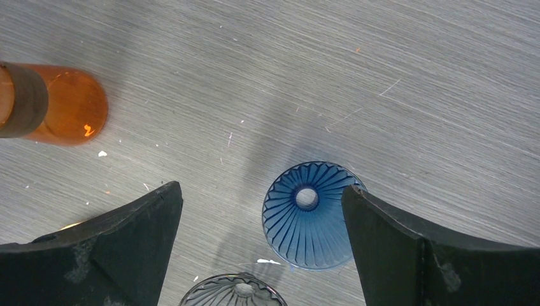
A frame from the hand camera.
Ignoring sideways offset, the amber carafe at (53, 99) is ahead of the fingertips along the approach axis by 117mm.
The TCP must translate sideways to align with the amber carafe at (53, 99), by 190mm to the left.
